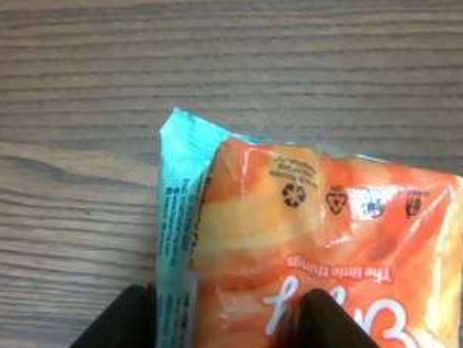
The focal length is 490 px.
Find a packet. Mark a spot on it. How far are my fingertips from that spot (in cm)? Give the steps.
Where the fingertips would meet: at (230, 312), depth ≈ 9.5 cm
Packet: at (324, 219), depth ≈ 9.3 cm
Ahead = object depth - fingertip depth = 9.3 - 9.5 = -0.2 cm
Right of the fingertips ≈ 1.8 cm
Down from the fingertips ≈ -1.8 cm
Total distance = √(ahead² + right² + down²) = √((-0.2)² + 1.8² + (-1.8)²) = 2.6 cm
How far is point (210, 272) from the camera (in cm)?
9.0
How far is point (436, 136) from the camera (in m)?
0.248
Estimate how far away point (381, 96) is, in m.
0.251
